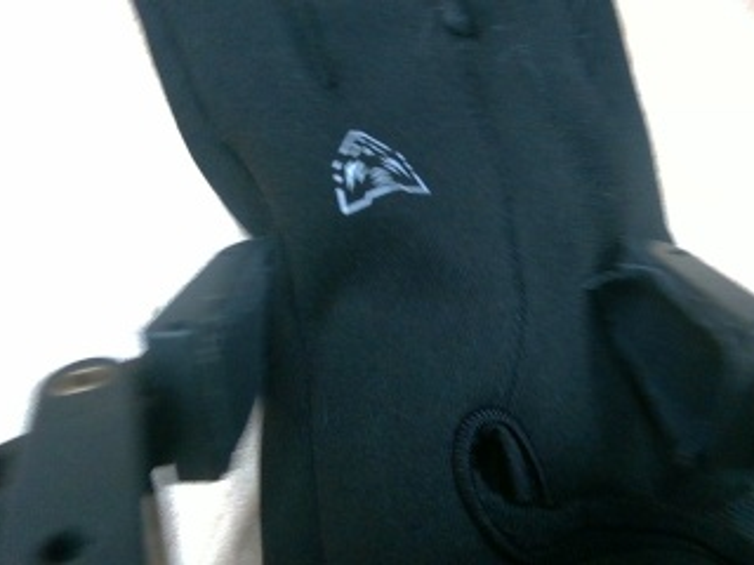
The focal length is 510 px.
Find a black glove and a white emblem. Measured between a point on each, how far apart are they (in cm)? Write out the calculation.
Black glove: pixel (444, 293), depth ≈ 10.1 cm
White emblem: pixel (375, 173), depth ≈ 11.5 cm
Gap across the image ≈ 3.0 cm
Depth gap = 11.5 − 10.1 = 1.4 cm
Straight-line distance = √(gap across the image² + depth gap²) = √(3.0² + 1.4²) = 3.3 cm
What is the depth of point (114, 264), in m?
0.108
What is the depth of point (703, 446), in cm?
7.8
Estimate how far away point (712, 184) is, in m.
0.124
